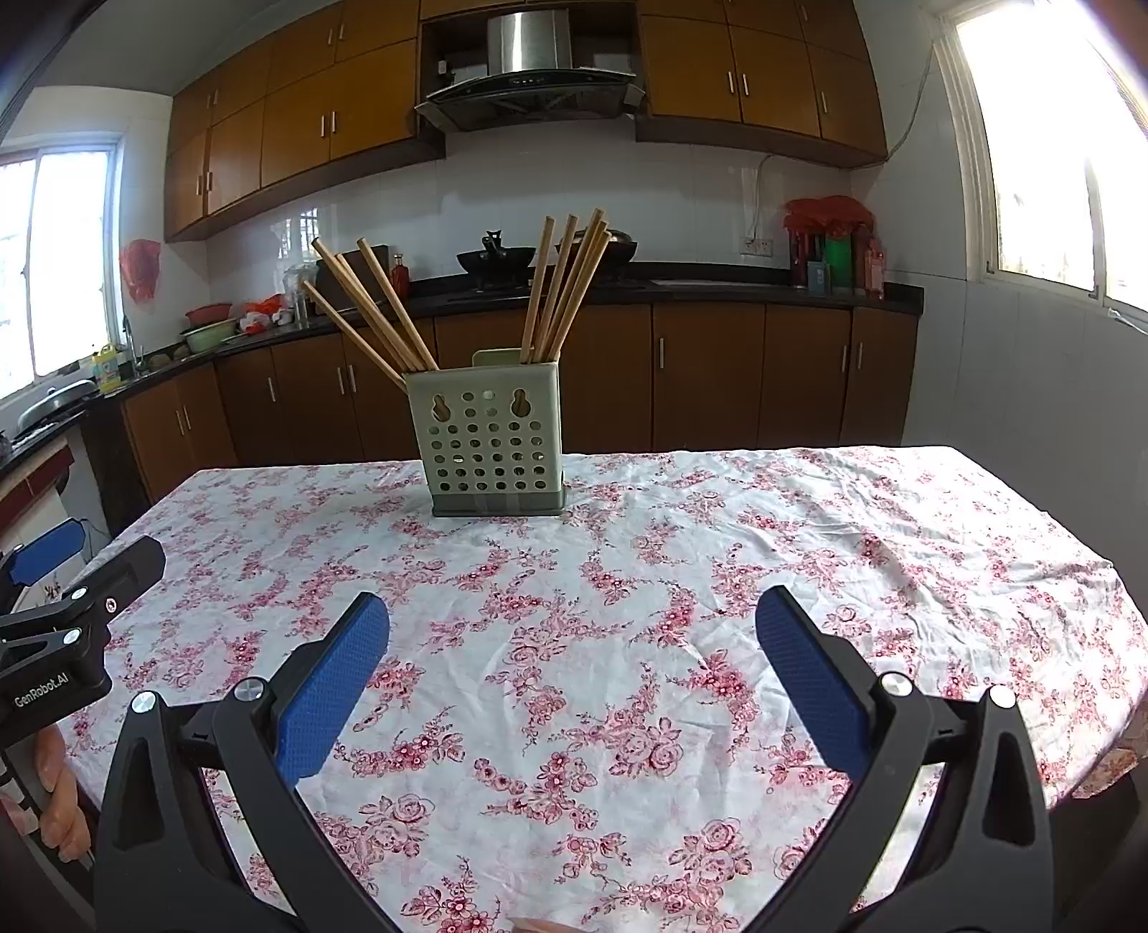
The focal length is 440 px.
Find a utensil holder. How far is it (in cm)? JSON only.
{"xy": [488, 423], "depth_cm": 37.1}
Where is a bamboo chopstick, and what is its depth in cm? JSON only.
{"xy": [408, 329], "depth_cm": 31.8}
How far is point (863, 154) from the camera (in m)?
1.277
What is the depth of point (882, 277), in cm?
135.2
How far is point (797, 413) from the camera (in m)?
1.548
